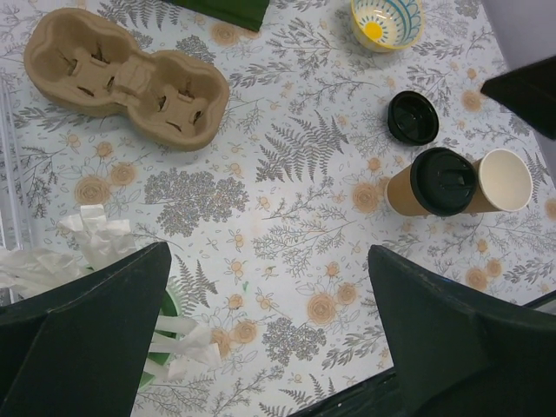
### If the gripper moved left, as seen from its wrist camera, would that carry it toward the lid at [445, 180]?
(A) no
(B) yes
A

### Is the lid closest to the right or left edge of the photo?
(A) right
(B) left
A

